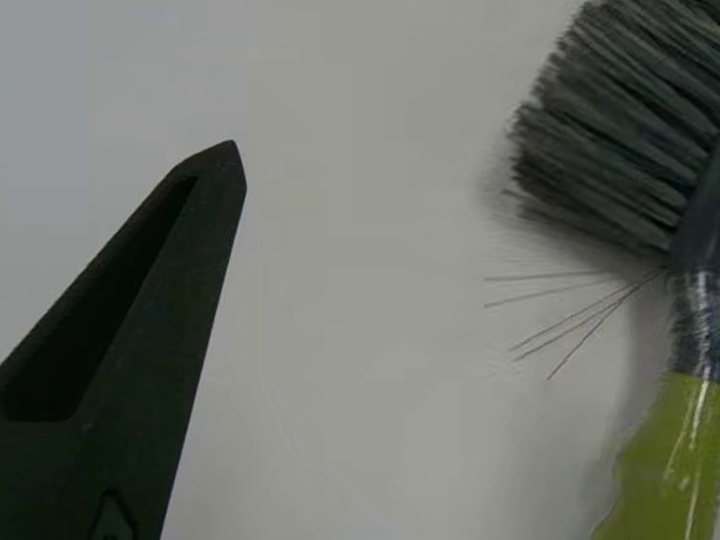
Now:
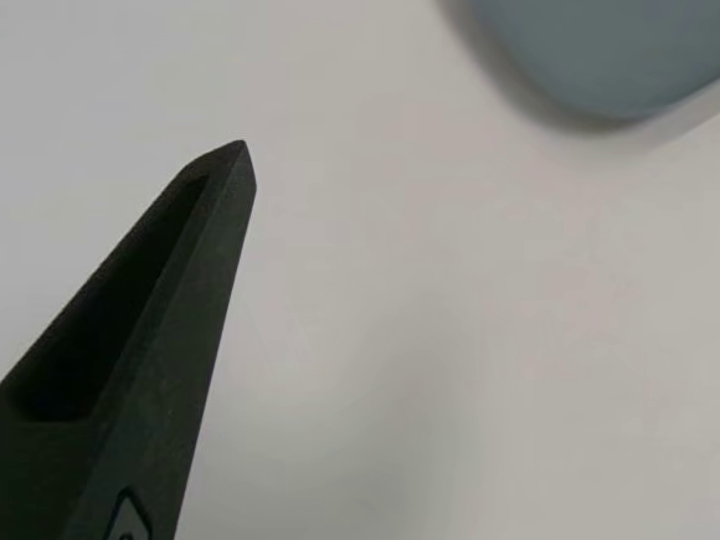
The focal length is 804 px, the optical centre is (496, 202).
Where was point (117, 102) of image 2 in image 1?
[106, 19]
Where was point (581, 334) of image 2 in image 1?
hidden
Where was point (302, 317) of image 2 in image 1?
[303, 129]
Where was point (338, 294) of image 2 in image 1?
[333, 101]
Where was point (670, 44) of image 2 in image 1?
out of view
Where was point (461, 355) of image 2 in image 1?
[458, 113]
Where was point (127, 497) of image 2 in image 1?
on the gripper
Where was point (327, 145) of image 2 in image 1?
out of view
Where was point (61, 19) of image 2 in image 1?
out of view
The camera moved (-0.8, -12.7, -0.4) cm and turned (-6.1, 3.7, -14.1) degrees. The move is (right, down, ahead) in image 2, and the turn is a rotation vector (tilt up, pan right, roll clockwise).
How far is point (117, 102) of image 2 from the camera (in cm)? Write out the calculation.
In image 1: (106, 19)
Lens distortion: small
Without the rotation = (106, 19) rotated by (6.1, -3.7, 14.1) degrees = (96, -185)
Disparity in y = -185 - 102 = -287 px
Pixels from centre = -185 - 202 = -387 px
Depth = (focal length × move down - pixels from centre × move ahead) / disparity = (804 × (-12.7) - (-387) × (-0.4)) / (-287) = (-10210.8 - 154.8) / (-287) = -10365.6 / (-287) = 36.1 cm
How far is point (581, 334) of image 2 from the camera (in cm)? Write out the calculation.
In image 1: hidden, so can't triangulate
Depth by eye ≈ 29.7 cm
